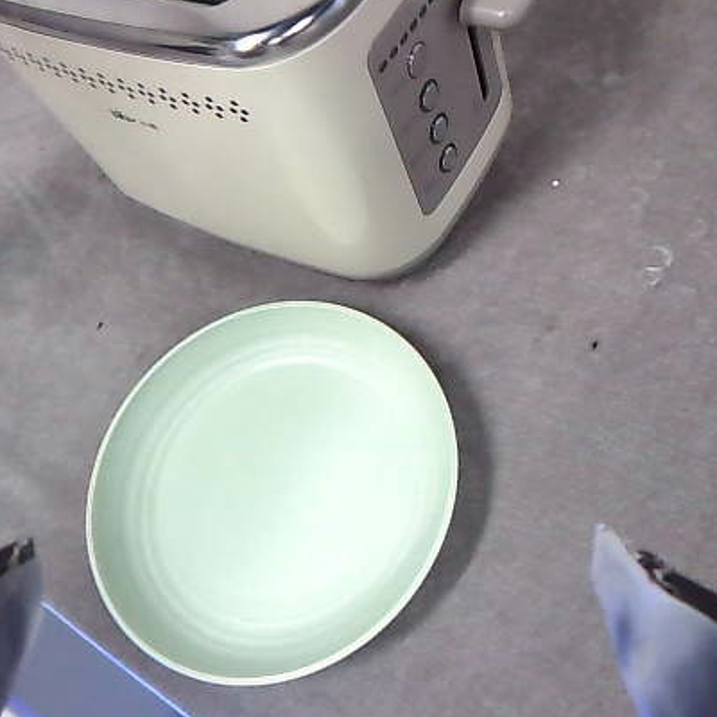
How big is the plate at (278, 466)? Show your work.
True size: about 19.7 cm
Opposite edges: (150, 655), (393, 331)
Size in the image = sqrt((393 - 150)^2 + (655 - 331)^2) = 405 px
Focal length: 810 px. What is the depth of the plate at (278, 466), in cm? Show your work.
Distance = focal length * true size / size in the image = 810 * 19.7 / 405 = 39.4 cm
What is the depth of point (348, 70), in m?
0.311
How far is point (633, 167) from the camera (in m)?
0.425
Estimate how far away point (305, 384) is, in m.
0.438
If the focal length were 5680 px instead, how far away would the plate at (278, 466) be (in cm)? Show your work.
Distance = focal length * true size / size in the image = 5680 * 19.7 / 405 = 276.3 cm
